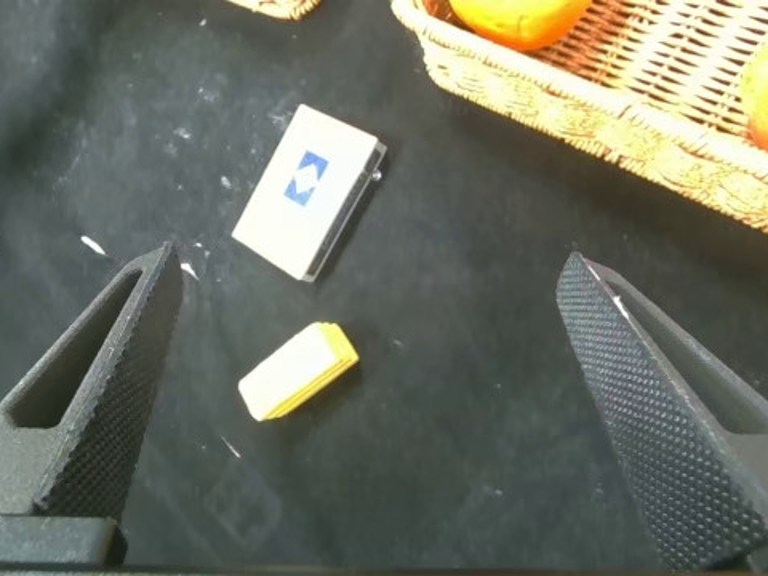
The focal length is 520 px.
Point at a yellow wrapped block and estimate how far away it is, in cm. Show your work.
Position in the image: (298, 372)
Opposite edges: (248, 408), (345, 335)
Size in pixels = √((345 - 248)² + (408 - 335)²) = 121 px
Physical size ≈ 7.2 cm
Distance = focal length × physical size / size in pixels = 520 × 7.2 / 121 = 30.9 cm
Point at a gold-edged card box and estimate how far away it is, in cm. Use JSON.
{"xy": [309, 192], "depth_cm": 32.8}
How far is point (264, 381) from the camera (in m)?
0.31
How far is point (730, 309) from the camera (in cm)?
24.0
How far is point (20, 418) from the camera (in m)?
0.08
